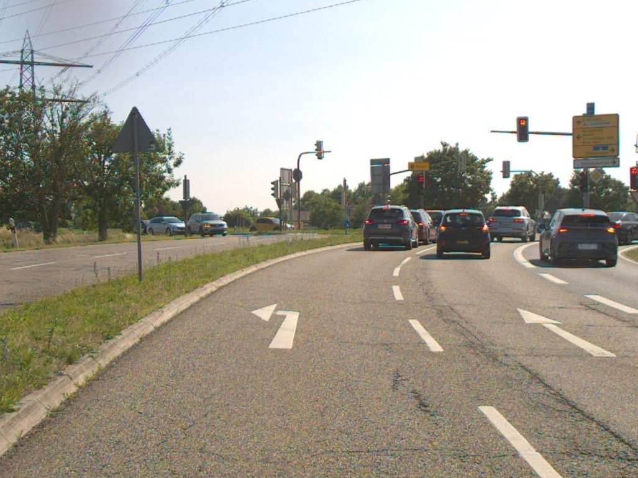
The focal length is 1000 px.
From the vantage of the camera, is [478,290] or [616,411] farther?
[478,290]

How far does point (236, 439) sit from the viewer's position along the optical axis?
6.55 m

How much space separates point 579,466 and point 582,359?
4353 mm

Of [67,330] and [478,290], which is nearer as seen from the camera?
[67,330]

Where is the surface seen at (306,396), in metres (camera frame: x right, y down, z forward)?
(-0.10, 1.19, 8.00)

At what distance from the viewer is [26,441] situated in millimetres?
6355

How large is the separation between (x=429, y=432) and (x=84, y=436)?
2311 mm

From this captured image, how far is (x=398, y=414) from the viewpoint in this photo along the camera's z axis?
7505mm

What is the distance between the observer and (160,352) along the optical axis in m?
10.2

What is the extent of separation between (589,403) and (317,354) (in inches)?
119

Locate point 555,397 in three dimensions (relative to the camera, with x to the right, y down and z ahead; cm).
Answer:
(191, 122, 833)

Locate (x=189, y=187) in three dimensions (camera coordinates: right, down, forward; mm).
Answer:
(-7660, -2903, 58724)

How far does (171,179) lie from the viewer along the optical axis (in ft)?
164

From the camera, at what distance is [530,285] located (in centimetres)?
2015

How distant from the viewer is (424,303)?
52.2 feet

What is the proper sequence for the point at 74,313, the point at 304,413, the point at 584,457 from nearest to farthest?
the point at 584,457
the point at 304,413
the point at 74,313

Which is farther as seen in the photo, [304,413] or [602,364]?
[602,364]

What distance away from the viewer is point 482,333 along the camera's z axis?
487 inches

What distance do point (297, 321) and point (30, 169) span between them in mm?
30214

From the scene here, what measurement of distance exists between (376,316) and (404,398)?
5.82 m

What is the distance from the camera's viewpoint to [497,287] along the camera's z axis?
19.2 m

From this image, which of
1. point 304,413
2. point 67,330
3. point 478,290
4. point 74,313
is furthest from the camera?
point 478,290

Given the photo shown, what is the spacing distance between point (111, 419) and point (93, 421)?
171mm
